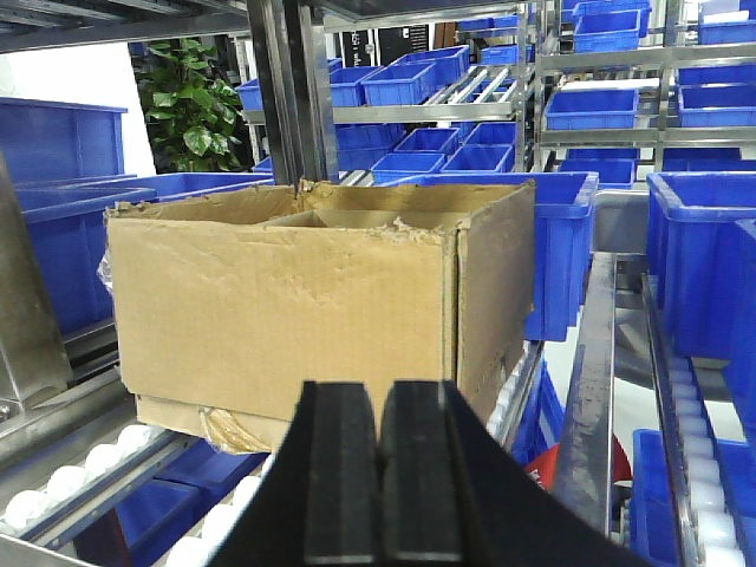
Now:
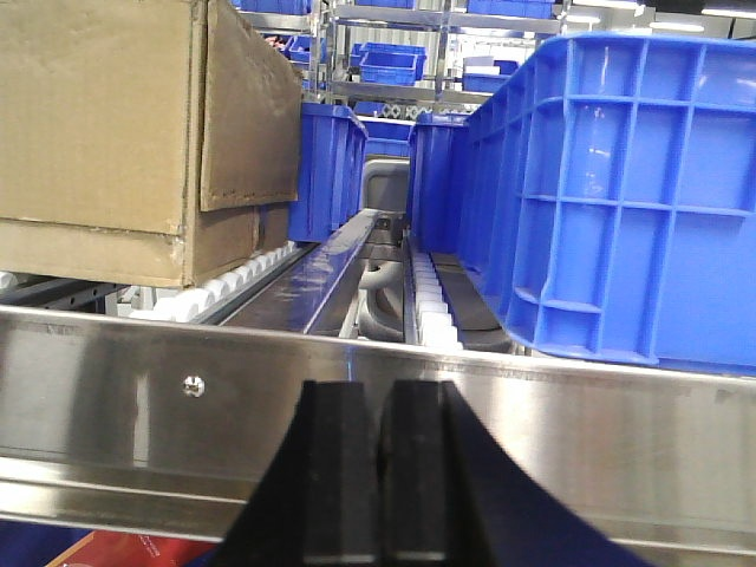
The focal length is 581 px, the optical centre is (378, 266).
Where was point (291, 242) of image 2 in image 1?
[527, 342]
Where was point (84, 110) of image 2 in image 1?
[350, 338]
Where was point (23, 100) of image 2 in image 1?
[298, 327]
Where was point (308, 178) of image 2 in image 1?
[543, 280]
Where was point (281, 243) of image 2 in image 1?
[517, 355]
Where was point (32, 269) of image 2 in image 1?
hidden
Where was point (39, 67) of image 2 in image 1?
[311, 300]
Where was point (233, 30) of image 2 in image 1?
[480, 235]
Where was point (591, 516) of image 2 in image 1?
out of view
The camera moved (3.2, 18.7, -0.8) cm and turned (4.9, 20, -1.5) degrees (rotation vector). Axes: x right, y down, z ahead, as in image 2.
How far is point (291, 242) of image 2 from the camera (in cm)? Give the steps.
Match in image 1: (527, 342)
Lens distortion: small
With the camera's turn undone = (527, 342) rotated by (-4.9, -20, 1.5) degrees = (319, 392)
Shift in y = 392 - 242 = 150 px
Pixels from centre = 392 - 266 = 126 px
Depth = (focal length × move down - pixels from centre × move ahead) / shift = (581 × 18.7 - 126 × (-0.8)) / 150 = (10864.7 - (-100.8)) / 150 = 10965.5 / 150 = 73.1 cm
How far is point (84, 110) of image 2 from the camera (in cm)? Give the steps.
Match in image 1: (350, 338)
Lens distortion: small
With the camera's turn undone = (350, 338) rotated by (-4.9, -20, 1.5) degrees = (129, 394)
Shift in y = 394 - 110 = 284 px
Pixels from centre = 394 - 266 = 128 px
Depth = (focal length × move down - pixels from centre × move ahead) / shift = (581 × 18.7 - 128 × (-0.8)) / 284 = (10864.7 - (-102.4)) / 284 = 10967.1 / 284 = 38.6 cm
